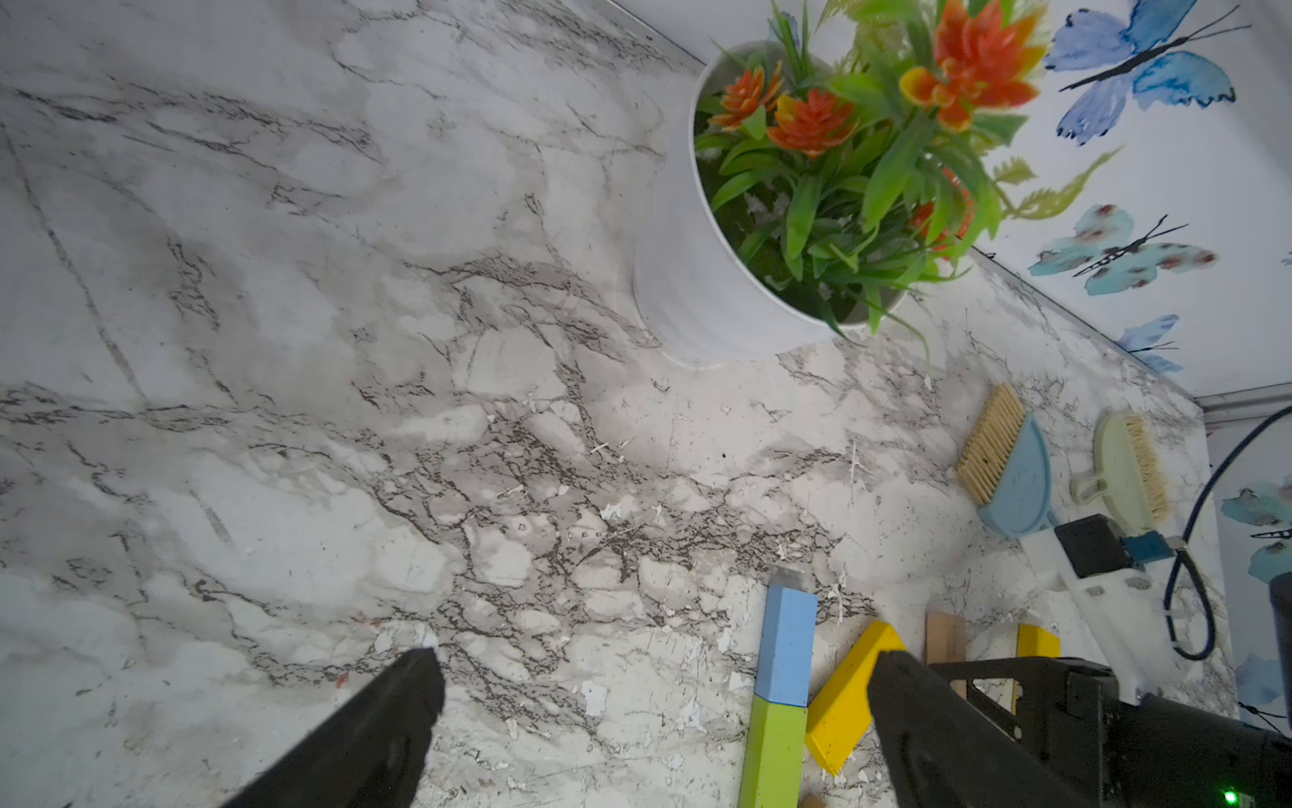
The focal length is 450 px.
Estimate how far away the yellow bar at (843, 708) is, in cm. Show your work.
Actual size ~ 9.4 cm
Opposite edges: (813, 756), (894, 629)
Apparent size = sqrt((894 - 813)**2 + (756 - 629)**2) = 151 px
Distance from the camera = focal length * actual size / apparent size = 450 * 9.4 / 151 = 28.0 cm
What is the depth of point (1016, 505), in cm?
39.9
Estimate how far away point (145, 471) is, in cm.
18.6
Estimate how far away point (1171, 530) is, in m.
0.516
